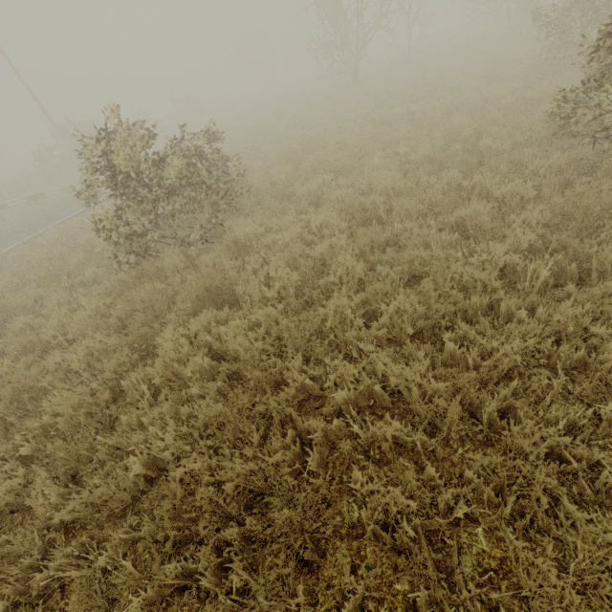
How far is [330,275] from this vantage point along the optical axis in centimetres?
465

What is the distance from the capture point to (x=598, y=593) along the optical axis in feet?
6.18

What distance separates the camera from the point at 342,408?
3076mm

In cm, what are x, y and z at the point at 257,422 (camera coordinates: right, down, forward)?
(-54, 130, 343)

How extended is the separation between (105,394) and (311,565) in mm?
2986

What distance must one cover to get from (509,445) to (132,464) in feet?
11.4

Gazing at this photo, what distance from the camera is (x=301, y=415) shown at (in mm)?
3348

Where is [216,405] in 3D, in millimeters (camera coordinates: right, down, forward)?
(-815, 911, 2789)

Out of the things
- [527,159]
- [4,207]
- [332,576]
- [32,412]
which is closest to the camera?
[332,576]

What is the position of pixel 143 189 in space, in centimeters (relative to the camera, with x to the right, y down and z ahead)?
(-332, -238, 626)

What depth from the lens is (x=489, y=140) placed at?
624 centimetres

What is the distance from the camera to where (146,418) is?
12.0 feet

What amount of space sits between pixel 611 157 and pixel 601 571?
5893 millimetres

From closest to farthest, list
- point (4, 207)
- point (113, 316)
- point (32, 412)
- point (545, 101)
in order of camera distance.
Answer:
1. point (32, 412)
2. point (113, 316)
3. point (545, 101)
4. point (4, 207)

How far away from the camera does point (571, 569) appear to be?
1.81 meters

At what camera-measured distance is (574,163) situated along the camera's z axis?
518 centimetres

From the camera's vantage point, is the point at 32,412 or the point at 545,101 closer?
the point at 32,412

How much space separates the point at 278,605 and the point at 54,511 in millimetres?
2276

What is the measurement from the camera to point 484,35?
2222 cm

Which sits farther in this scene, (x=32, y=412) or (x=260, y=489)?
(x=32, y=412)

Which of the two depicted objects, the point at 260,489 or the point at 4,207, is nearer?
the point at 260,489

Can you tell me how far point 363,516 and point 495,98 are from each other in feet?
35.0

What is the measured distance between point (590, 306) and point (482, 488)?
6.95 ft
